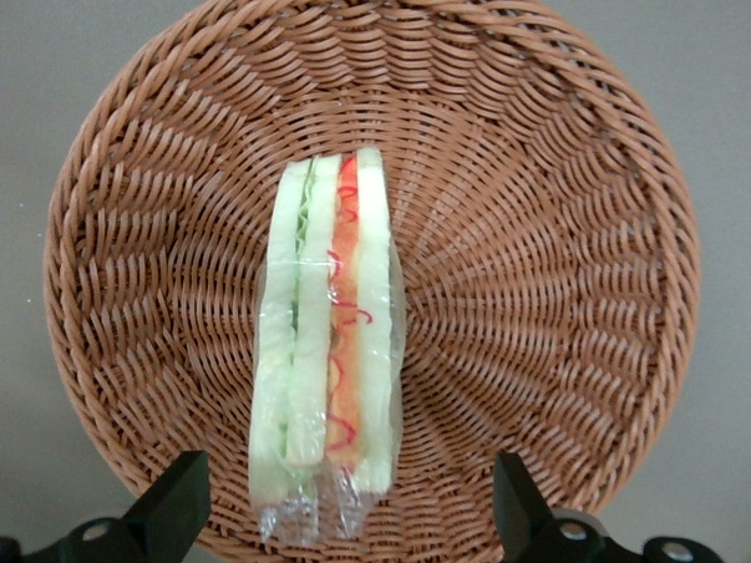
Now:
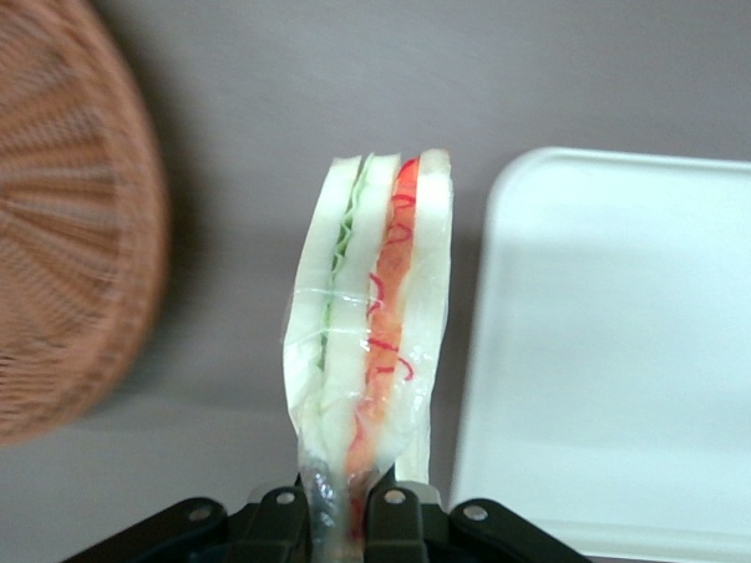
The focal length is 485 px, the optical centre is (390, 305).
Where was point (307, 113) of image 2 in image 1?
[733, 355]
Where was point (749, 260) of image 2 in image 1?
out of view
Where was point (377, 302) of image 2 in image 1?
moved
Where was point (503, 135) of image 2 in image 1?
out of view
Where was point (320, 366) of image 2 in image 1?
moved
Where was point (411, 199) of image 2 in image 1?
moved
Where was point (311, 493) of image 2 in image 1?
on the gripper
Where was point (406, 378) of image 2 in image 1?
moved
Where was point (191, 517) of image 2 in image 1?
on the gripper
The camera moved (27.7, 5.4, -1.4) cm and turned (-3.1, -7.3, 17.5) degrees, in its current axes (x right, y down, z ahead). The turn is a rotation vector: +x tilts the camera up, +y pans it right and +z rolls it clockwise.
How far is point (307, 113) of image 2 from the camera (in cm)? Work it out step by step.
Match in image 1: (733, 355)
Lens distortion: small
Without the rotation = (733, 355) rotated by (3.1, 7.3, -17.5) degrees = (830, 206)
Parallax in x = 830 - 307 = 523 px
Pixels from centre = 830 - 390 = 440 px
Depth = (focal length · move right - pixels from centre · move ahead) / parallax = (485 · 27.7 - 440 · (-1.4)) / 523 = (13434.5 - (-616)) / 523 = 14050.5 / 523 = 26.9 cm
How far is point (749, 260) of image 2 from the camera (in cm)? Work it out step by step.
Match in image 1: out of view, so can't triangulate
Estimated depth ≈ 27.9 cm
